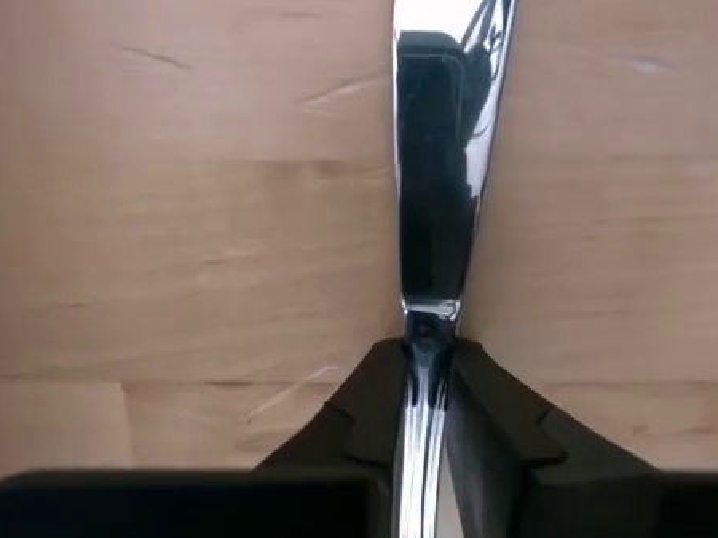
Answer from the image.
Prompt: What two moves in the plane at right angles to the fingers would put the TCP in line with the knife @ 437,178 in millimeters? Number only. Use signs: + is right and up.
Response: (+1, +39)

Prompt: For this image, determine the depth of the knife @ 437,178. Answer in millimeters. Number only.
Response: 91

